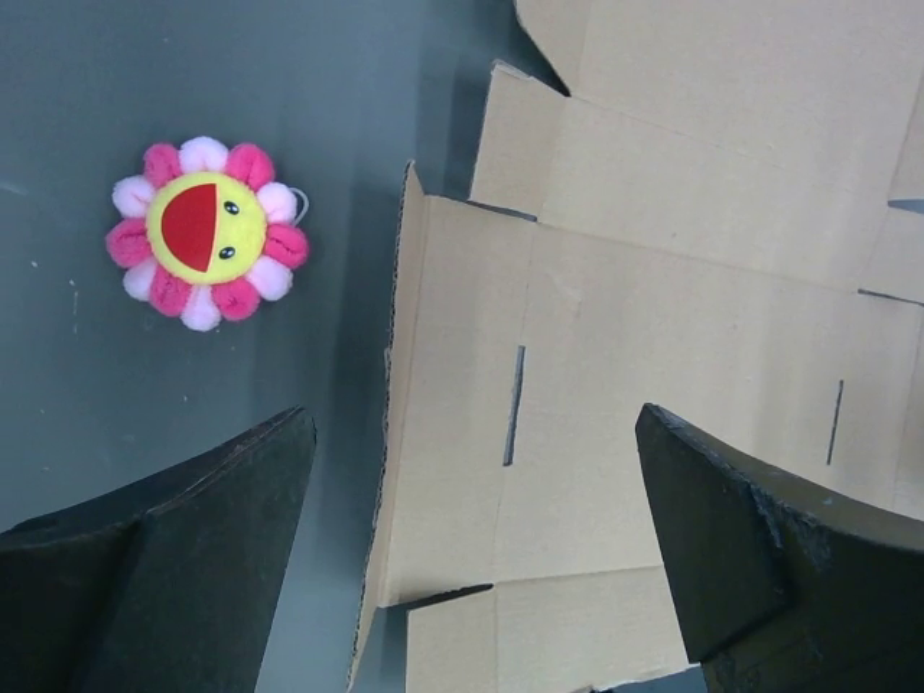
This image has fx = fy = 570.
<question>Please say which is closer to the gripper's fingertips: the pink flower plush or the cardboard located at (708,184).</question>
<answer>pink flower plush</answer>
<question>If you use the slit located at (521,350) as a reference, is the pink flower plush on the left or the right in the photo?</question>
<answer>left</answer>
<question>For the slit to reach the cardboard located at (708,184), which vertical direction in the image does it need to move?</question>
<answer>up</answer>
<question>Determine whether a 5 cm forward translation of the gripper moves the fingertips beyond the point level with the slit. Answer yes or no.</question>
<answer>no</answer>
